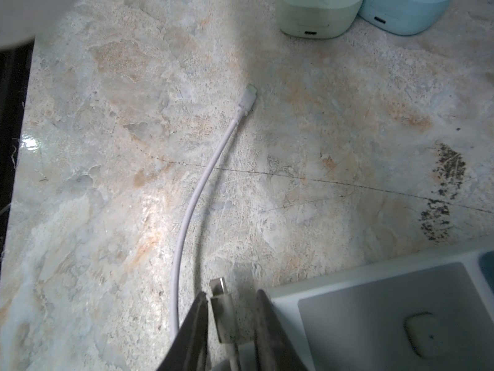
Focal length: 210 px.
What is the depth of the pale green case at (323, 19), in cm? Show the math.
Actual size ≈ 5.4 cm
Opposite edges: (276, 19), (354, 19)
Size in pixels = 354 − 276 = 78 px
Distance = focal length × actual size / size in pixels = 210 × 5.4 / 78 = 14.5 cm
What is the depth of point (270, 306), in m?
0.082
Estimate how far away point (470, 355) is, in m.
0.074
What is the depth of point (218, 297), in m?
0.092
